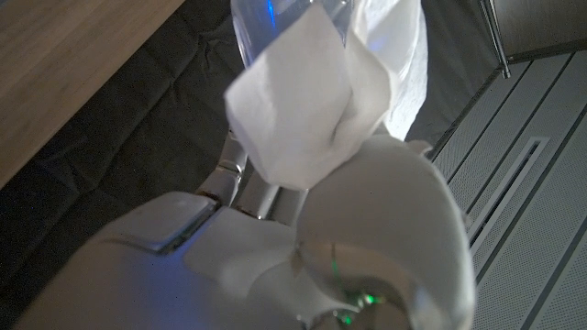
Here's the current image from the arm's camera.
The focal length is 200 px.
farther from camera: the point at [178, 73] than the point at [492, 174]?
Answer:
Nope.
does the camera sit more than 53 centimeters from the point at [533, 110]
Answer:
Yep.
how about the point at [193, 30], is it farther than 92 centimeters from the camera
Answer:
Nope.
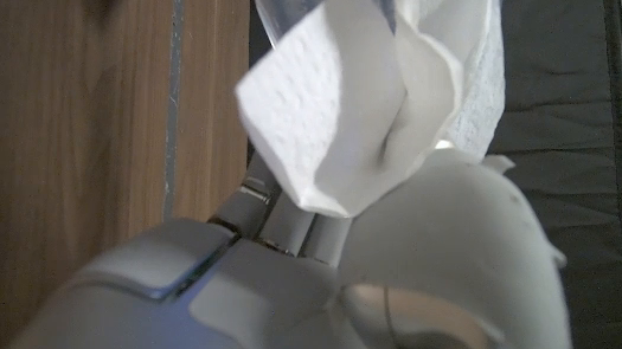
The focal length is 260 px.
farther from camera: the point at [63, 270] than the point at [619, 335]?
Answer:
Nope.
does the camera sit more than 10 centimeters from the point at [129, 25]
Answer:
Yep.
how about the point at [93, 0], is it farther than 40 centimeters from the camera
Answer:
Nope.
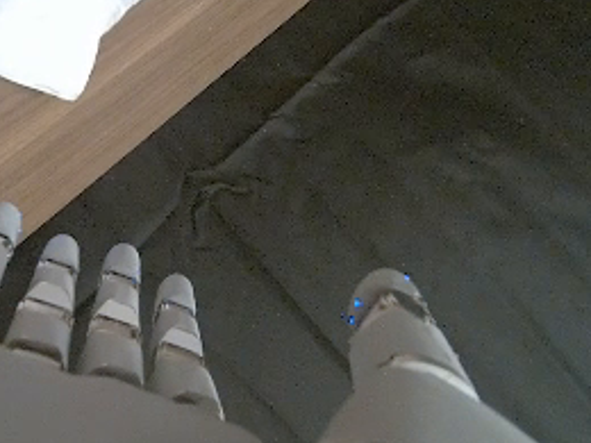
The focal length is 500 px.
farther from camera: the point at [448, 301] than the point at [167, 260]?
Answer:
Yep.
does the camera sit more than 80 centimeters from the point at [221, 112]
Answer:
Nope.
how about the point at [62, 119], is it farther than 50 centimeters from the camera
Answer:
Nope.
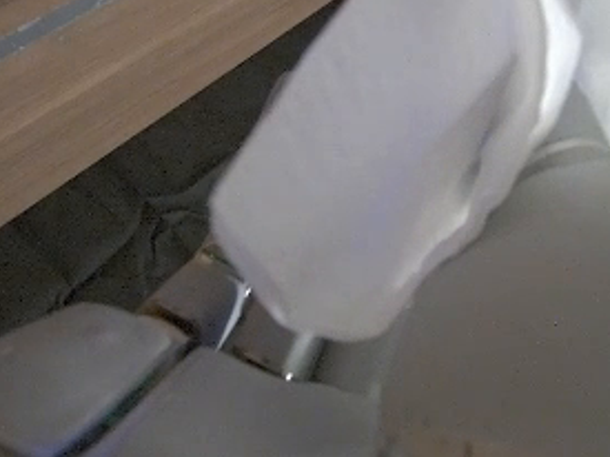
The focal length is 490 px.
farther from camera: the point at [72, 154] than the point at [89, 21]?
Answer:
Yep.
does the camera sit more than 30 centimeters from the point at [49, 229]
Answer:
Yep.
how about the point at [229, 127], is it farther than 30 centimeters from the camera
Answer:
Yep.
